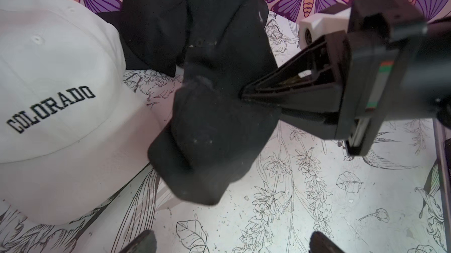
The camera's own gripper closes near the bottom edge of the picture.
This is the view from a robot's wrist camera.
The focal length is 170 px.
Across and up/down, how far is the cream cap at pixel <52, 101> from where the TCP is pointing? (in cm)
left: 18.6, up: 4.7
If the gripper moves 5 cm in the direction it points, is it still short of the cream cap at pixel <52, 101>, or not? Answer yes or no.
yes
